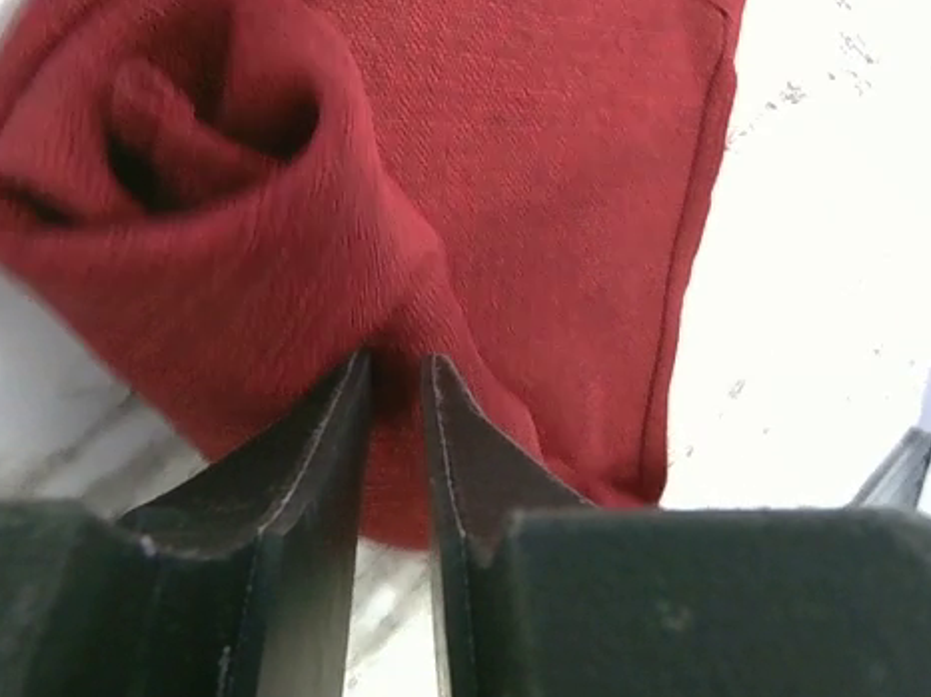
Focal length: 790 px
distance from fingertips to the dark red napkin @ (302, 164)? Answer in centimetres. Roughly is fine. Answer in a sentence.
The dark red napkin @ (302, 164) is located 5 centimetres from the end effector's fingertips.
